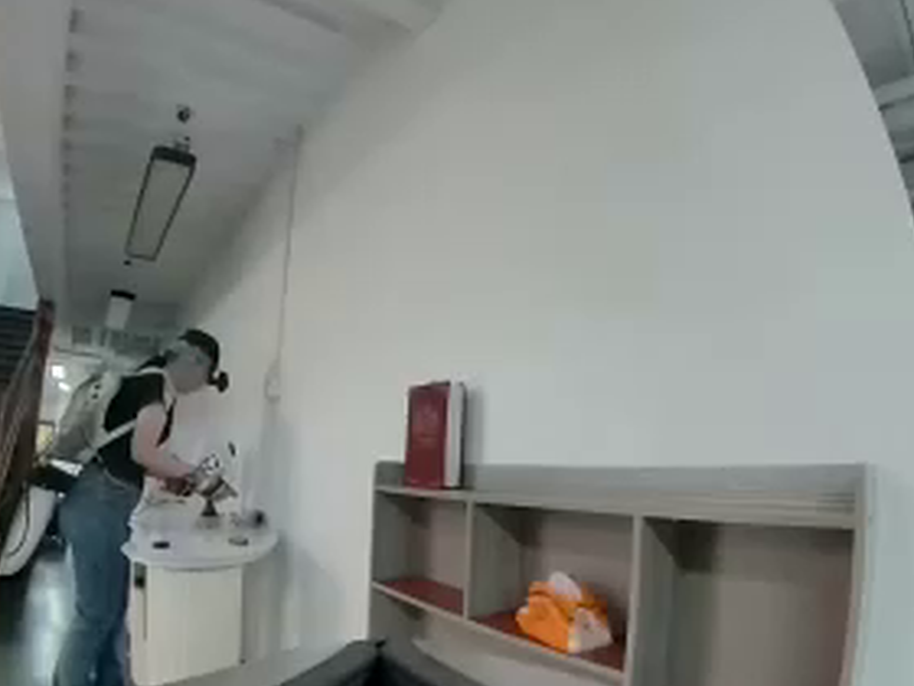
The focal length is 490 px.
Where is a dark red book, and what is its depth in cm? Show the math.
Pixel: (432, 403)
Edge pixels: (434, 383), (434, 488)
Span in pixels = 488 − 383 = 105 px
Physical span ≈ 22.0 cm
Distance = focal length × physical span / span in pixels = 490 × 22.0 / 105 = 102.7 cm
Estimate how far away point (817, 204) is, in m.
0.499
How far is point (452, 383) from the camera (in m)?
0.997
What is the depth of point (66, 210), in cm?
282.2
